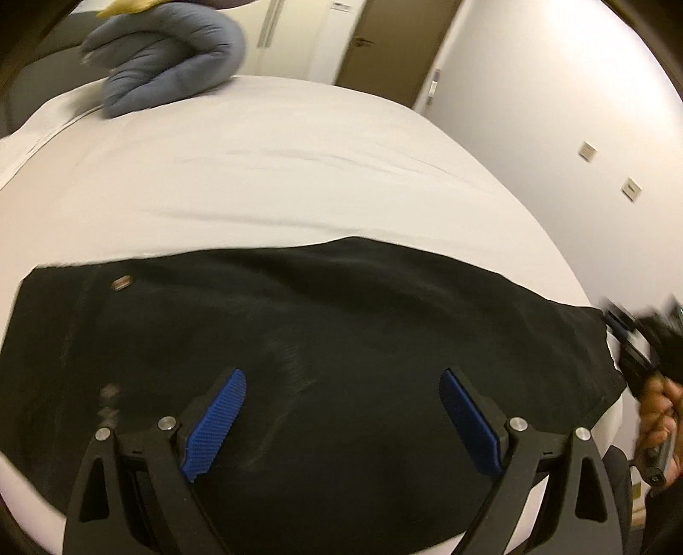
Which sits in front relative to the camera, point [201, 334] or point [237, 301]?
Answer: point [201, 334]
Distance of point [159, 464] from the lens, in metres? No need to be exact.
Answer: approximately 0.04 m
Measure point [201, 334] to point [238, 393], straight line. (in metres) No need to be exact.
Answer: approximately 0.07 m
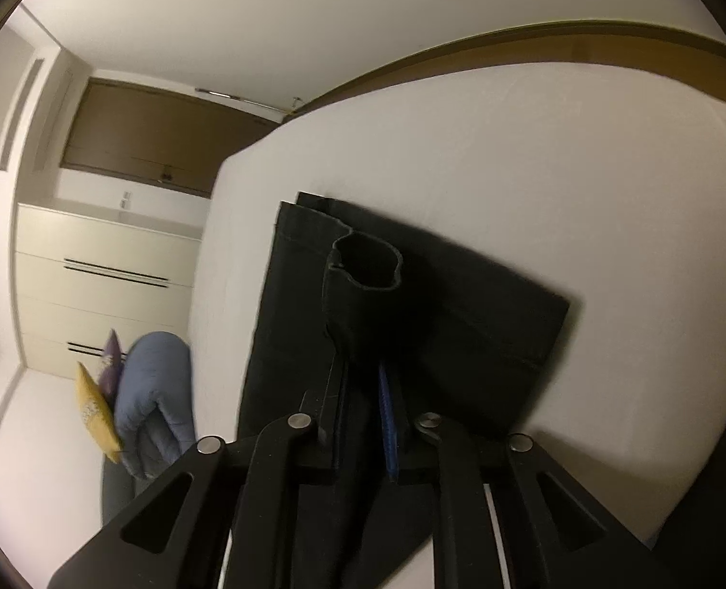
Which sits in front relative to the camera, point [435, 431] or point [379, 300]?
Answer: point [435, 431]
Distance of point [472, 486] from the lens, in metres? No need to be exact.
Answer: approximately 0.05 m
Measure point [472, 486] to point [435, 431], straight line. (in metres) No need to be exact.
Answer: approximately 0.02 m
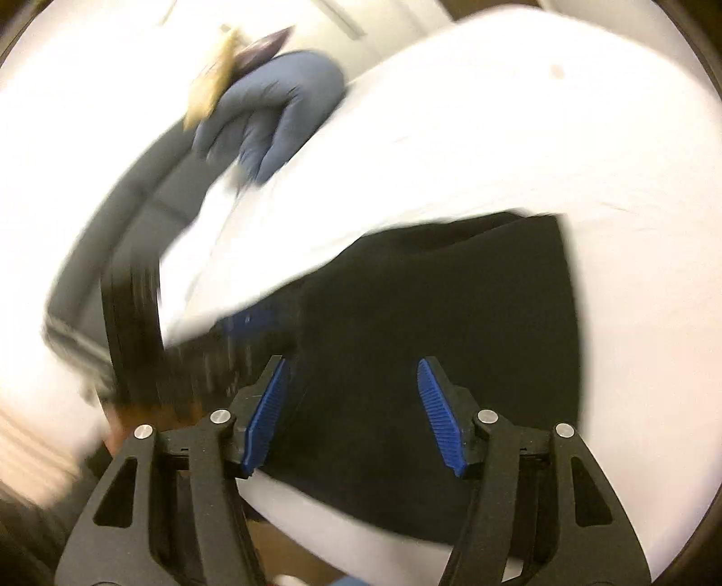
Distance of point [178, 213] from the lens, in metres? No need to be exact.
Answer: approximately 1.34 m
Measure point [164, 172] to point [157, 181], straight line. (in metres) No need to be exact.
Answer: approximately 0.06 m
